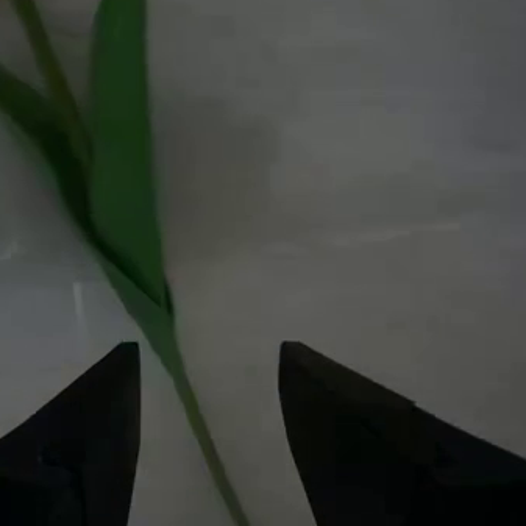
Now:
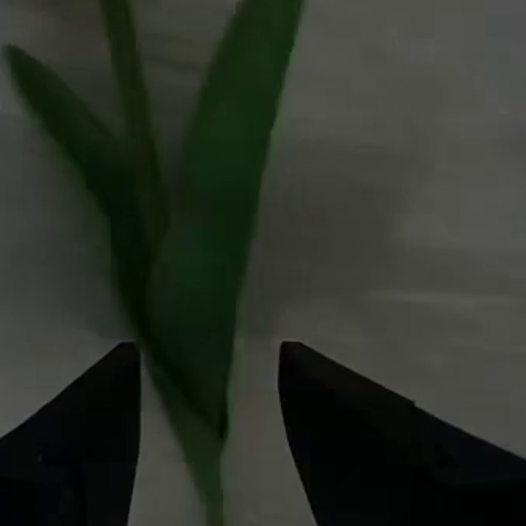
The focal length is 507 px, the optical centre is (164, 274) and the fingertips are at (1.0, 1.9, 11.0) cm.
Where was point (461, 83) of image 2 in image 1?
[292, 21]
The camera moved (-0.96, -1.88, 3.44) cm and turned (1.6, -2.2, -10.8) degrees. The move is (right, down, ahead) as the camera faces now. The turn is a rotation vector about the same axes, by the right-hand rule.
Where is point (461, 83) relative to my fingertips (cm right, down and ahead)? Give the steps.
Same point in image 1: (292, 21)
Lens distortion: small
With the camera's turn undone = (292, 21) rotated by (-1.6, 2.2, 10.8) degrees = (355, 66)
Shift in x = 355 - 461 = -106 px
Pixels from centre = 355 - 164 = 191 px
Depth = (focal length * move right - pixels from centre * move ahead) / shift = (507 * (-0.96) - 191 * 3.44) / (-106) = (-486.72 - 657.04) / (-106) = -1143.76 / (-106) = 10.8 cm
Right of the camera = (x - centre x) * depth / focal length = (461 - 164) * 10.8 / 507 = 6.3 cm
Down from the camera = (y - centre y) * depth / focal length = (83 - 274) * 10.8 / 507 = -4.1 cm
Offset = (right, down, depth) - fingertips = (6.3, -4.1, 10.8) - (1.0, 1.9, 11.0) = (5.3, -6.0, -0.2) cm
Between the fingers? no
